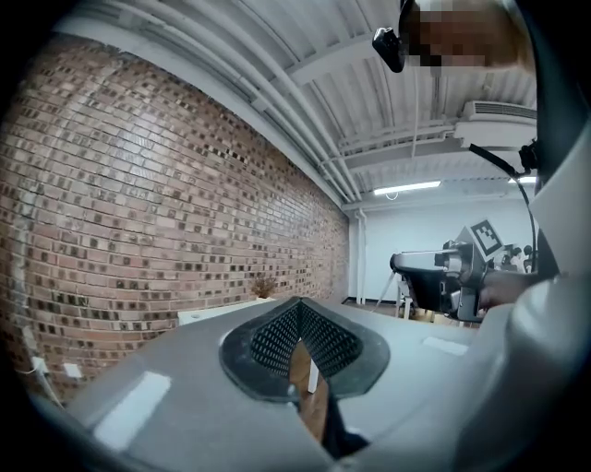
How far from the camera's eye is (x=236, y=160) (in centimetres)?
103.1

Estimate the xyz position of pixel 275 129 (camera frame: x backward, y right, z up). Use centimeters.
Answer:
(-143.0, -26.5, 124.4)

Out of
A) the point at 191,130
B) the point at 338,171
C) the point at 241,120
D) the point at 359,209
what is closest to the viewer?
the point at 191,130

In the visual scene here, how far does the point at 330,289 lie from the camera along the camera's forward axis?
2.500 metres

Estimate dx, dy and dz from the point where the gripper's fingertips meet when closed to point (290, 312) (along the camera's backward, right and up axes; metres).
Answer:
(0.017, -0.013, -0.004)

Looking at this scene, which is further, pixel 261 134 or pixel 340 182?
pixel 340 182

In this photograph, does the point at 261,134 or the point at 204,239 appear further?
the point at 261,134

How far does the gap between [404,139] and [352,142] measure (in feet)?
2.789

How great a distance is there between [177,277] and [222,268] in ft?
0.999

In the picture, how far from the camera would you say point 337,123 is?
1601 millimetres

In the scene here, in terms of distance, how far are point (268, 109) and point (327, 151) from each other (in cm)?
97.9

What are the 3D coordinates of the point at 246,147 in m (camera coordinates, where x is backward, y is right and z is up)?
(-1.104, -0.470, 0.785)

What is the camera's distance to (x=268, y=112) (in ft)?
4.292

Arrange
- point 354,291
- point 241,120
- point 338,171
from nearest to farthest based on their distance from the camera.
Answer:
point 241,120 < point 338,171 < point 354,291

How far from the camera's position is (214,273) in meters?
0.854

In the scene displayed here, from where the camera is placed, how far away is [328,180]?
273.4cm

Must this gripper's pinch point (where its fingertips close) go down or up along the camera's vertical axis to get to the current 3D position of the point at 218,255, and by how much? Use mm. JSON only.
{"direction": "down", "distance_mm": 107}

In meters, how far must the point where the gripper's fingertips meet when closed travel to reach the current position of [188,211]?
0.948

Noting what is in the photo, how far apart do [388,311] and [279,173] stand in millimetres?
3384

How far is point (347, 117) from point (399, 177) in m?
2.010

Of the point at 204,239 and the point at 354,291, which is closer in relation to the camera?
the point at 204,239

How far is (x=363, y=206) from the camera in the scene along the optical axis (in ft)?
10.027

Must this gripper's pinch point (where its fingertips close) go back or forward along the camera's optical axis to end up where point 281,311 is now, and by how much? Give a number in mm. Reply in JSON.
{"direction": "back", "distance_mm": 24}

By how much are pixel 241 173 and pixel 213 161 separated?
25.3 centimetres

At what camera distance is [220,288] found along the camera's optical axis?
877mm

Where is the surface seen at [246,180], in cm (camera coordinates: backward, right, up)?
(-111.1, -44.4, 45.5)

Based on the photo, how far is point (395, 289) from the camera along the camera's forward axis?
2.870 m
